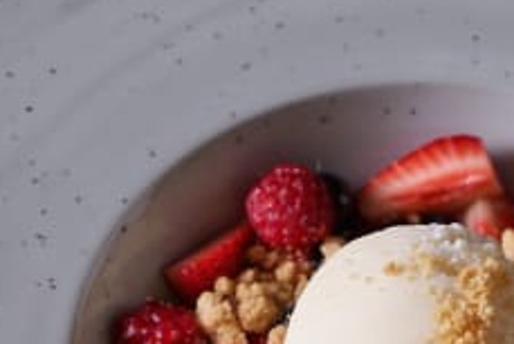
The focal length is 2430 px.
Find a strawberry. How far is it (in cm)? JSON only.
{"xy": [432, 180], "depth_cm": 49.9}
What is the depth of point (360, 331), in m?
0.46
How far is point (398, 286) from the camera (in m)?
0.46
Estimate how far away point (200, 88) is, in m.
0.49
